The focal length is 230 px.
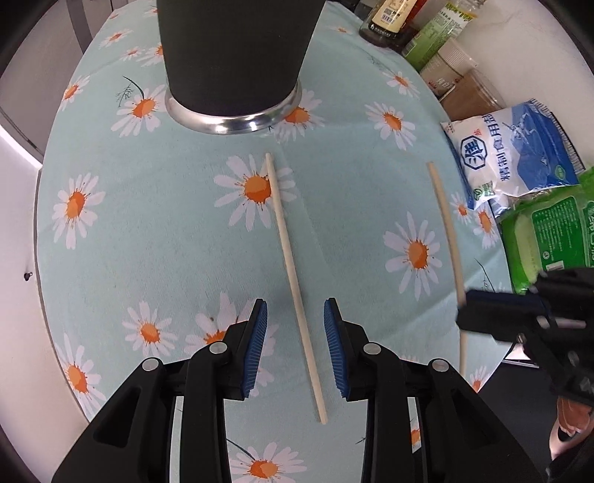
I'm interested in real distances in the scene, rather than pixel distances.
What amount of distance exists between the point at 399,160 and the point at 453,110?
0.499 feet

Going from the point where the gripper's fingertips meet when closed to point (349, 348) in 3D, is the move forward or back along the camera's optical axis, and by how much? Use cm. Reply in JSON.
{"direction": "back", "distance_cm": 4.9}

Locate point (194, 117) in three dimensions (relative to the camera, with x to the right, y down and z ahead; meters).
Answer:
(-0.077, -0.097, 0.137)

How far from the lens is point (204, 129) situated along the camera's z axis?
14.3 centimetres

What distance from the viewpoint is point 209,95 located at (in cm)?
11.8

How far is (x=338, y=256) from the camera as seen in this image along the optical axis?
15.1 cm

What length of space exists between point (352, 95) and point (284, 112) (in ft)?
0.268

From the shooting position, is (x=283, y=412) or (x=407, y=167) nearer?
(x=283, y=412)

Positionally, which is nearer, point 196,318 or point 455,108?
point 196,318

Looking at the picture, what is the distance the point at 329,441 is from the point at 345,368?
0.372 feet

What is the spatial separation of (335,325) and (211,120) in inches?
6.13

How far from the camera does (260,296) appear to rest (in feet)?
0.443

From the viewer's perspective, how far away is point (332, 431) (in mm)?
127

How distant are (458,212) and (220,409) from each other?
249 mm

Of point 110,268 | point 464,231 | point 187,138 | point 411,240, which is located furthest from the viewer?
point 464,231

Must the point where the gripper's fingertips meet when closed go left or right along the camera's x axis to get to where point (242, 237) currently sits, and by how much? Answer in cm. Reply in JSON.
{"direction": "left", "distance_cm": 3.4}

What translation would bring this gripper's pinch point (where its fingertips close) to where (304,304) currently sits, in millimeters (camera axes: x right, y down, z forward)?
(4, 0, 10)

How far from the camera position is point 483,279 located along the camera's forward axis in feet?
0.617

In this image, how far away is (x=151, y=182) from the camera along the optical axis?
12.9cm

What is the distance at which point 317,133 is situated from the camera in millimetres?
166

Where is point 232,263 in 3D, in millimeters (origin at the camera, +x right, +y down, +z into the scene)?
(-40, 9, 135)

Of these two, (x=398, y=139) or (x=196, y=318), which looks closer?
(x=196, y=318)

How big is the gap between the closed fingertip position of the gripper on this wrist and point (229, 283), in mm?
43

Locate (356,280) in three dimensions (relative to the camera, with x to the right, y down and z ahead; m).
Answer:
(0.039, 0.021, 0.151)

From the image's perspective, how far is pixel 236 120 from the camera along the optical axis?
0.473 ft

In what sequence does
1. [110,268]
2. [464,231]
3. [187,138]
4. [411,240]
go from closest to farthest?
[110,268] → [187,138] → [411,240] → [464,231]

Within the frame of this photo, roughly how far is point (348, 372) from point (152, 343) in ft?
0.386
